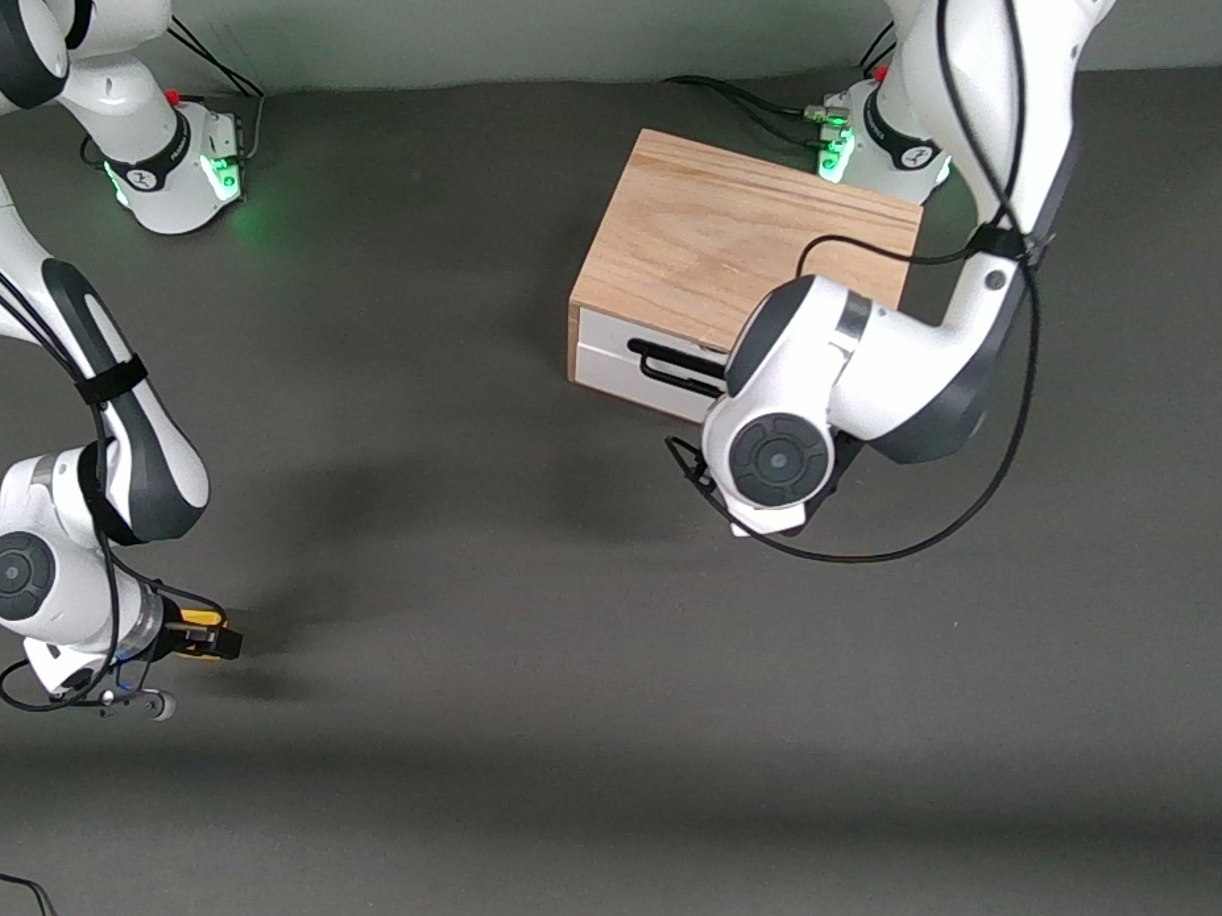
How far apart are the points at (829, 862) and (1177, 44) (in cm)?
128.1
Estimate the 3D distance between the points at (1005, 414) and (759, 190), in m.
0.446
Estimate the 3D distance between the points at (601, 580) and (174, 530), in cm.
51.5
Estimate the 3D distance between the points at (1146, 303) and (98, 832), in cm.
148.6
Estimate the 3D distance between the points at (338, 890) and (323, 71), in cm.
115.6
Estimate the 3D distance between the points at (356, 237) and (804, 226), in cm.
62.6
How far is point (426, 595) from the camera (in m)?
1.066
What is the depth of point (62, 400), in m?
1.181
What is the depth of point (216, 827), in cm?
98.0
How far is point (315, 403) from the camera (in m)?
1.162
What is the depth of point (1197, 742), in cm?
96.1
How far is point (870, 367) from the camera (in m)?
0.602
